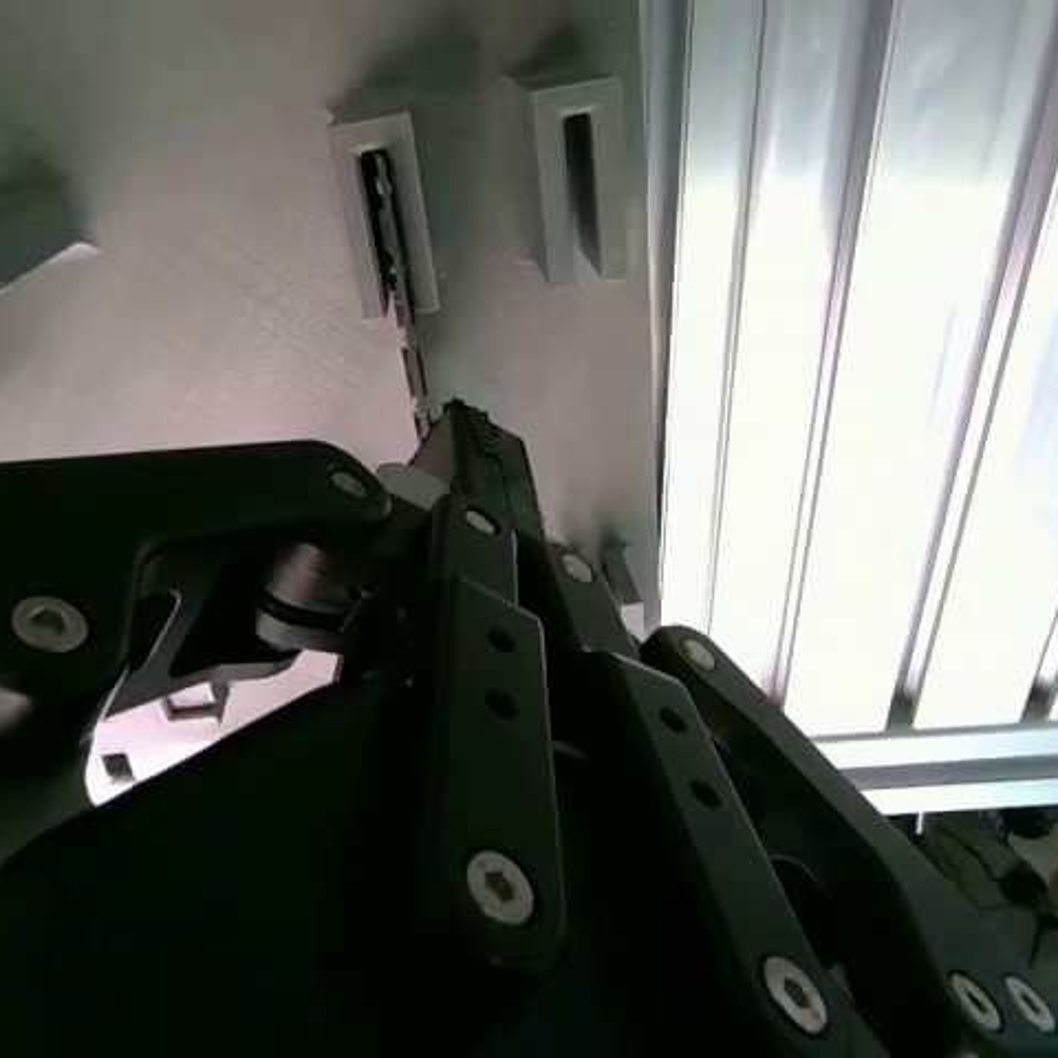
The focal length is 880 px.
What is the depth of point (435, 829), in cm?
6.8
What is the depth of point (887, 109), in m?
0.175
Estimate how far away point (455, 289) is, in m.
0.189
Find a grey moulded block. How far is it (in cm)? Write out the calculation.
Pixel: (574, 111)
Edges: (568, 77), (588, 261)
Size in the image = sqrt((588 - 568)**2 + (261 - 77)**2) = 185 px
Physical size ~ 3.4 cm
Distance = focal length * physical size / size in the image = 880 * 3.4 / 185 = 16.2 cm
